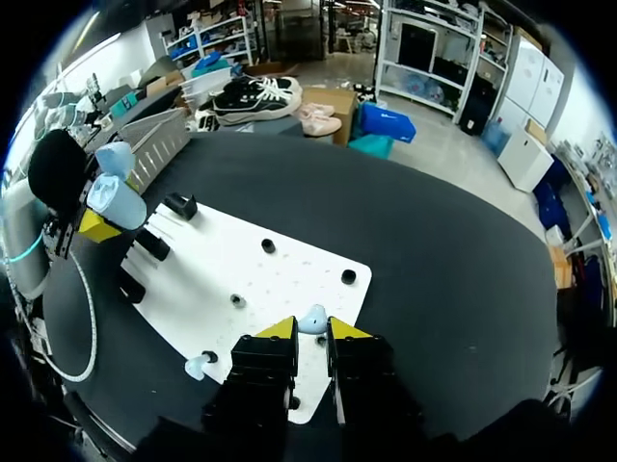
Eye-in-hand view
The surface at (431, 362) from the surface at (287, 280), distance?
160mm
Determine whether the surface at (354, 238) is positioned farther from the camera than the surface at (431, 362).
Yes
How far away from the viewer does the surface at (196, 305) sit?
168mm
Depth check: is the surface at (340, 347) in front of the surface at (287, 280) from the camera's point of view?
Yes
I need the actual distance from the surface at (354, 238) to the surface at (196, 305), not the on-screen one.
176mm
